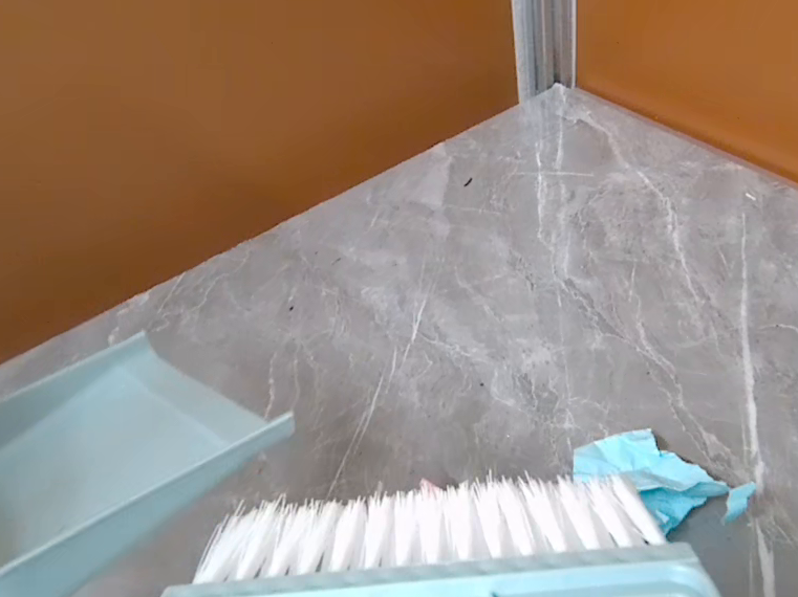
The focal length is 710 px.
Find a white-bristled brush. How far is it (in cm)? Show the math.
Location: (488, 518)
Opposite edges: (209, 542), (644, 506)
Span in the image = sqrt((644 - 209)**2 + (542 - 506)**2) = 436 px
Actual span ~ 8.2 cm
Depth = focal length * actual span / span in the image = 710 * 8.2 / 436 = 13.4 cm
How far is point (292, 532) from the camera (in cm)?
13.2
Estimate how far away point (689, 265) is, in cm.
46.0
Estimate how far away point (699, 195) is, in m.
0.51
